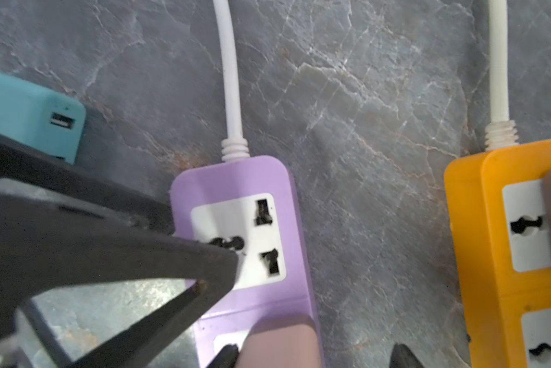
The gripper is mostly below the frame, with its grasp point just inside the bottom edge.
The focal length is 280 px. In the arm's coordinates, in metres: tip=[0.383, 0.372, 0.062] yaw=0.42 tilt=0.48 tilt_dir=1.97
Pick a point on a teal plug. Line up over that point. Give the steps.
Teal plug: at (4, 103)
Going straight down, the gripper lands at: (310, 361)
Offset right in the image ≈ -0.129 m
Offset up in the image ≈ 0.091 m
Image right, in the arm's axes = (cos(yaw), sin(yaw)) = (cos(0.42), sin(0.42)) = (0.913, 0.408)
Image up, in the arm's axes = (-sin(yaw), cos(yaw)) = (-0.408, 0.913)
Move = offset right × image right + offset up × image up = -0.129 × (0.913, 0.408) + 0.091 × (-0.408, 0.913) = (-0.155, 0.030) m
Target = tip + move = (0.383, 0.372) + (-0.155, 0.030) = (0.228, 0.402) m
Distance to move = √((-0.155)² + 0.030²) = 0.158 m
Lined up before moving (within 0.02 m)? 0.158 ≥ 0.02, so no
